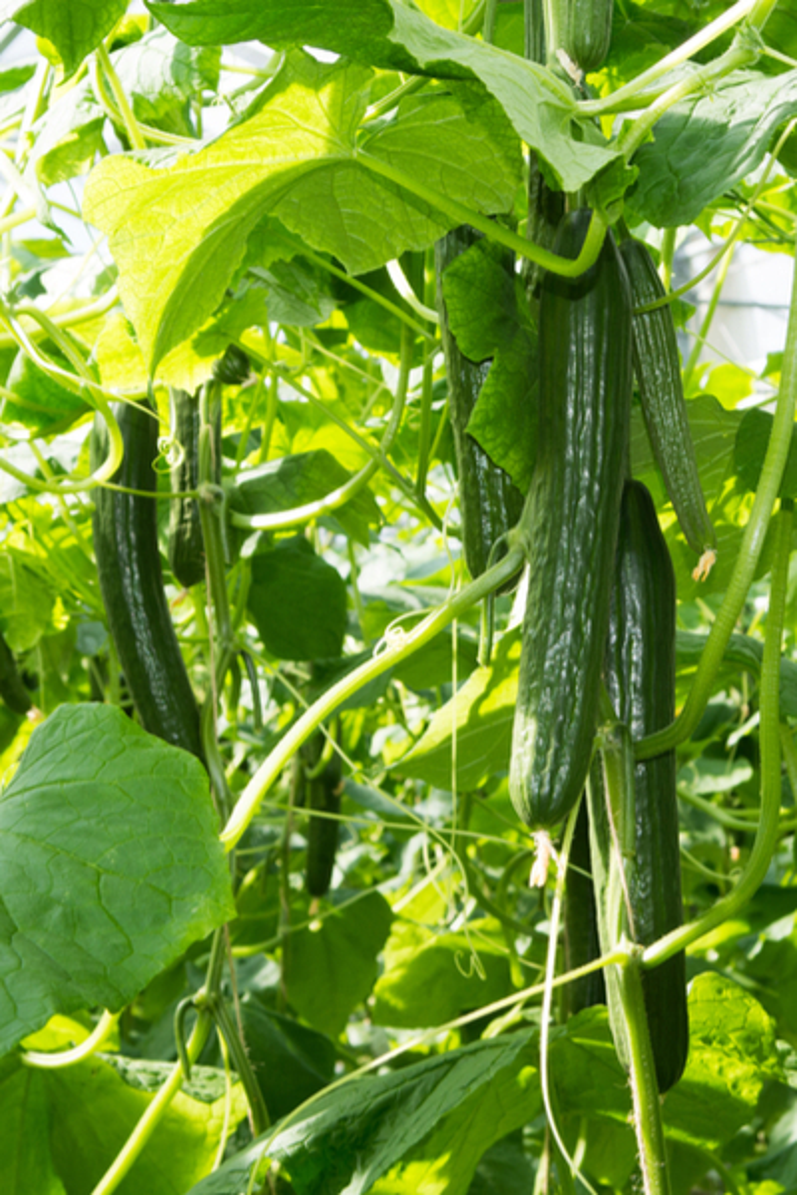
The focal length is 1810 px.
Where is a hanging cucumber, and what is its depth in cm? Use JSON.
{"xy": [570, 522], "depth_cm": 86.3}
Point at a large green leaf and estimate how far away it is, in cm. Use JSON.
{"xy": [291, 188], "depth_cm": 92.4}
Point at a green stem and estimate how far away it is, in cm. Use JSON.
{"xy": [353, 686], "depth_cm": 89.5}
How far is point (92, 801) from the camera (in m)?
0.887
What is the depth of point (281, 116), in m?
0.847
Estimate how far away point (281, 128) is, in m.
0.857
